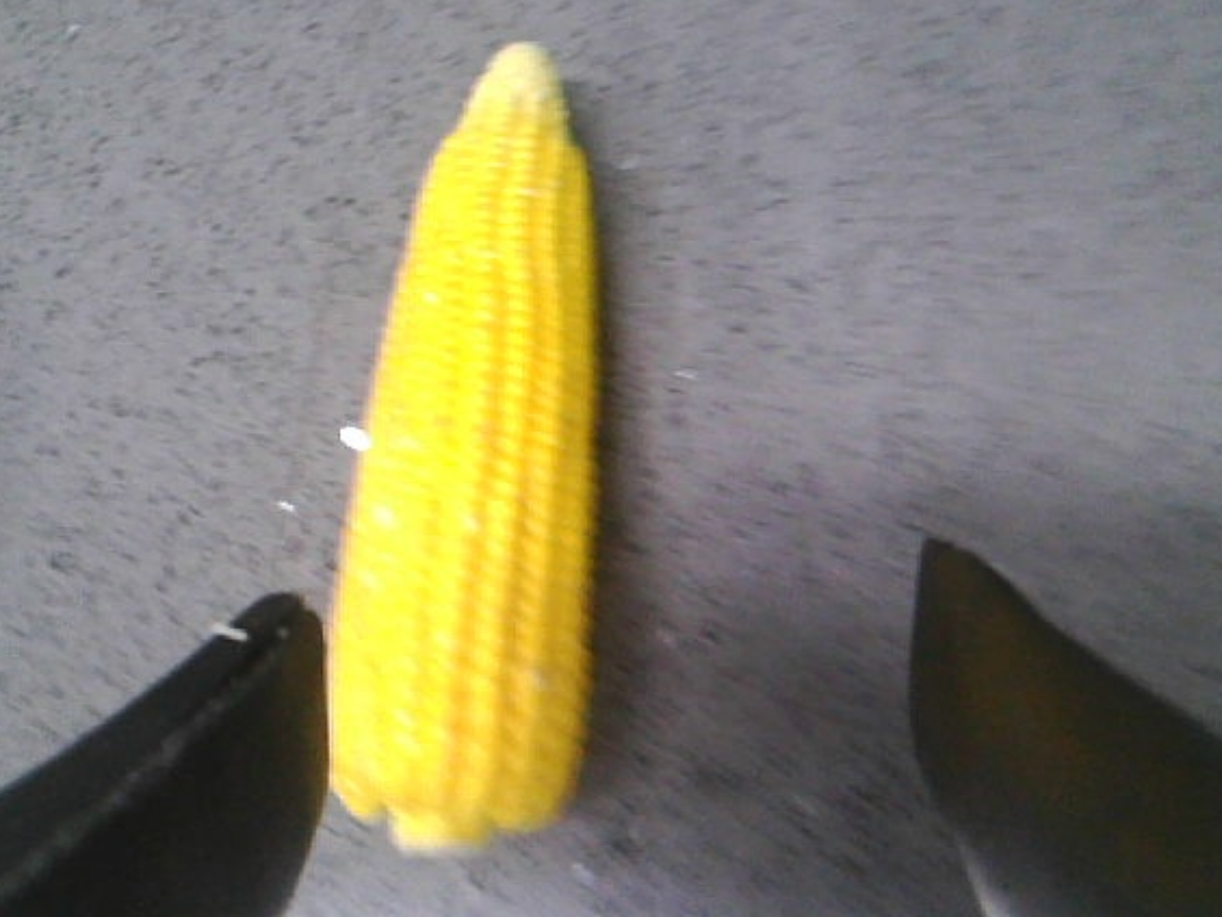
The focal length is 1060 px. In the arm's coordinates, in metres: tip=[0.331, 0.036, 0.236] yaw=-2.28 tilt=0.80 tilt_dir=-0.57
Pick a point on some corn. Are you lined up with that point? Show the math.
Corn: pixel (460, 673)
Spot straight below the gripper: (717, 760)
Offset right in the picture ≈ -0.043 m
Offset up in the picture ≈ 0.013 m
Picture right, in the arm's axes = (cos(yaw), sin(yaw)) = (cos(-2.28), sin(-2.28)) = (-0.651, -0.759)
Picture up, in the arm's axes = (-sin(yaw), cos(yaw)) = (0.759, -0.651)
Move = offset right * picture right + offset up * picture up = -0.043 * (-0.651, -0.759) + 0.013 * (0.759, -0.651) = (0.038, 0.024) m
Goal = tip + move = (0.331, 0.036) + (0.038, 0.024) = (0.369, 0.060) m
Length of the move = sqrt(0.038^2 + 0.024^2) = 0.045 m
Lined up (within 0.02 m)? 0.045 >= 0.02, so no
